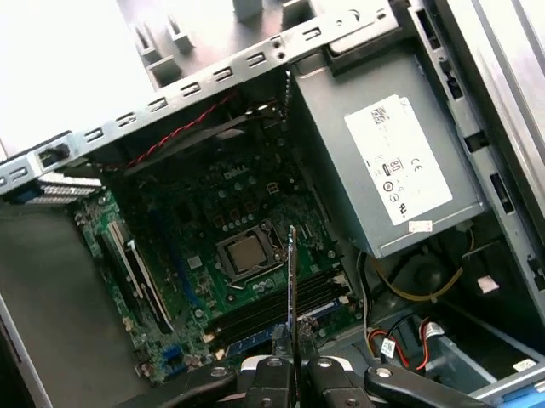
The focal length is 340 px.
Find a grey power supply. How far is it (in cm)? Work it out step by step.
Pixel: (383, 161)
Edge pixels: (351, 70), (419, 240)
Apparent size = sqrt((419 - 351)^2 + (240 - 70)^2) = 183 px
Physical size: about 12.0 cm
Depth = focal length * physical size / apparent size = 340 * 12.0 / 183 = 22.3 cm
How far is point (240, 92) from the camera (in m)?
0.233
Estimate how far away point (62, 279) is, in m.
0.312
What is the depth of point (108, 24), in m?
0.375
